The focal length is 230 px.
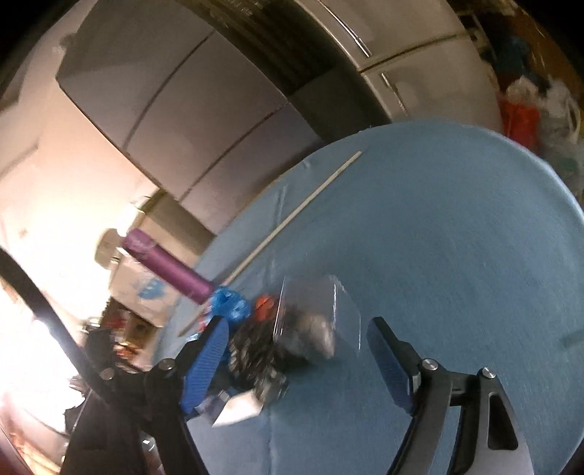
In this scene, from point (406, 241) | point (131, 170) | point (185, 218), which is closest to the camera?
point (406, 241)

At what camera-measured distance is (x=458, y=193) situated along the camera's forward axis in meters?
0.21

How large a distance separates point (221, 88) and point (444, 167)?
2.033 ft

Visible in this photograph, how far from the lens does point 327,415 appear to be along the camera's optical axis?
163 mm

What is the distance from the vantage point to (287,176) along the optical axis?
0.60 metres

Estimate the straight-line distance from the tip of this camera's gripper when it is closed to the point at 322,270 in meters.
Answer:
0.16

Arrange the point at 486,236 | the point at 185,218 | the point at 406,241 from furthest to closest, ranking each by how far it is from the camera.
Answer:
the point at 185,218
the point at 406,241
the point at 486,236

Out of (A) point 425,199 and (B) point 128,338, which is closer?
(A) point 425,199

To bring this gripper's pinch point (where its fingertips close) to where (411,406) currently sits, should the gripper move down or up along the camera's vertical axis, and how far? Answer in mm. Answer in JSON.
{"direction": "down", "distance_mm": 18}

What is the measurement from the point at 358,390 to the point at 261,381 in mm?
90

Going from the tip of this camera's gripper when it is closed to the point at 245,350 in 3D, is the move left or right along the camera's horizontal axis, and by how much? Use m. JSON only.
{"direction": "left", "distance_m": 0.051}

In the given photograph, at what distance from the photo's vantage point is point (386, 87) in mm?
499

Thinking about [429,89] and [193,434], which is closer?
[193,434]

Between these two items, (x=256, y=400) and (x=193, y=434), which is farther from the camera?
(x=193, y=434)

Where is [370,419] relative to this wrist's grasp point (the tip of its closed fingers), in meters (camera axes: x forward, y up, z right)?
(0.010, -0.093, 0.059)

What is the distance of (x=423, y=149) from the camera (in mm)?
291

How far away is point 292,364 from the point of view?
195mm

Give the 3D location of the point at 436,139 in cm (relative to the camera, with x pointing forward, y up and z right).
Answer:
(28.3, 19.7, 23.5)

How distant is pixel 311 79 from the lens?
961mm

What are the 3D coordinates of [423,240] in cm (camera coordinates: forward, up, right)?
(20.9, 1.8, 13.5)

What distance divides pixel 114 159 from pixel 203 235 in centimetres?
115.8

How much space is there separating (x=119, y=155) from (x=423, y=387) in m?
2.01

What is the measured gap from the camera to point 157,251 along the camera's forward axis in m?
0.39

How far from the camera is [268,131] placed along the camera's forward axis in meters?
0.61

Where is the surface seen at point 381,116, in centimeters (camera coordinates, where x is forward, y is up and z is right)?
(68.0, 53.1, 32.2)

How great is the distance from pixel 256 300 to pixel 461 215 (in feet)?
0.99

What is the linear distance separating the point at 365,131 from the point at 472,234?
1.377 feet
